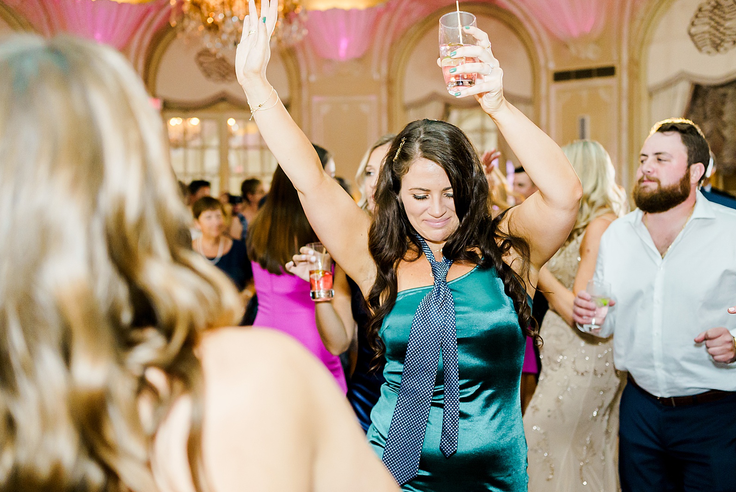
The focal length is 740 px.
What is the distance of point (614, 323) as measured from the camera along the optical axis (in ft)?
8.89

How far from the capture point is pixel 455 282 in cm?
193

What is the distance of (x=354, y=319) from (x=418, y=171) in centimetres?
99

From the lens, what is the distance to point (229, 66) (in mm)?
11425

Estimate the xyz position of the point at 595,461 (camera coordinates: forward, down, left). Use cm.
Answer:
(312, 92, -97)

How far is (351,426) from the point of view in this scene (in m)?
0.83

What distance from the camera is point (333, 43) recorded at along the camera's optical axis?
11149 millimetres

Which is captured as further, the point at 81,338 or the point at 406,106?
the point at 406,106

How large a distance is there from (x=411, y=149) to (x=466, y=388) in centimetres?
65

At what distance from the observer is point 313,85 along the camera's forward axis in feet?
36.9

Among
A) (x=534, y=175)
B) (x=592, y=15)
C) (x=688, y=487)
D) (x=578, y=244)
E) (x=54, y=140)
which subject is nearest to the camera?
(x=54, y=140)

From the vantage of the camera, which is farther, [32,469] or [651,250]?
[651,250]

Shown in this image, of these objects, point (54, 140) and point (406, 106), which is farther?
point (406, 106)

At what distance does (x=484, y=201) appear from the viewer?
2013 mm

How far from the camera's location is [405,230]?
2067 millimetres

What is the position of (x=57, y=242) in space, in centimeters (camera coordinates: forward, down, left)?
(70, 0, 29)

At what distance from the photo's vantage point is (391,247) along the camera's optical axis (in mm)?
2032

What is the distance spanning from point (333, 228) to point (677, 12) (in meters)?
8.79

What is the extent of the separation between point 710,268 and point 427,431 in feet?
4.20

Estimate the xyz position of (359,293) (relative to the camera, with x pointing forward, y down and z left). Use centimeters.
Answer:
(273, 18, 3)

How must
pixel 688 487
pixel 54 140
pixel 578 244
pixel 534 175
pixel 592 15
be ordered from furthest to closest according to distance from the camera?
pixel 592 15 → pixel 578 244 → pixel 688 487 → pixel 534 175 → pixel 54 140

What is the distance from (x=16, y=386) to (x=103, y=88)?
0.30 meters

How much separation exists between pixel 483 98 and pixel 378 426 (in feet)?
2.88
